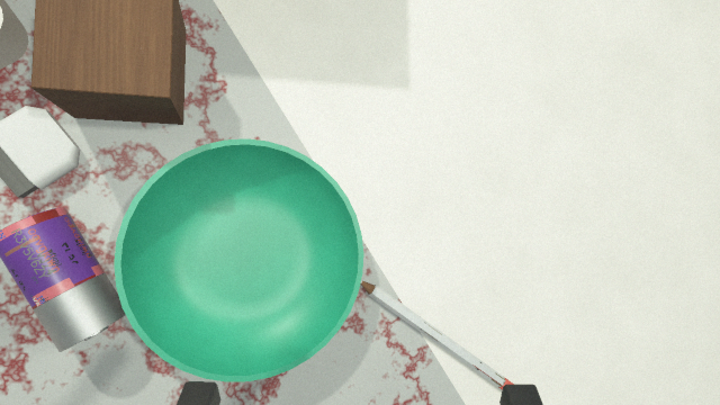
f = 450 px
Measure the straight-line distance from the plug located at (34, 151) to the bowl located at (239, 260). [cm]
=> 11.4 cm
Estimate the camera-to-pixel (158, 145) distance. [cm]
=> 25.1 cm or so.
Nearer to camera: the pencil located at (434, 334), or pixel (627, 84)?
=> The pencil located at (434, 334) is closest.
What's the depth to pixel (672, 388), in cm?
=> Roughly 33.4 cm from the viewpoint.
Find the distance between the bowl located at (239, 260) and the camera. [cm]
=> Maybe 25.5 cm.
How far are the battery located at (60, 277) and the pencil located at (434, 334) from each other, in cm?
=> Around 20.2 cm, point to point.
